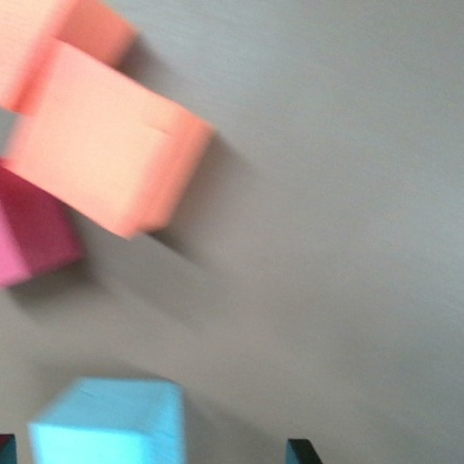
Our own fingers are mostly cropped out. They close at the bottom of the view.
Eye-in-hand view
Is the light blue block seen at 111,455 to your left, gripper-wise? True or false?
true
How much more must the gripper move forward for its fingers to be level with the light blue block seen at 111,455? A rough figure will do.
2 inches
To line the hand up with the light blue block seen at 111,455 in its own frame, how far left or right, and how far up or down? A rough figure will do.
left by 1 inch, then down by 1 inch
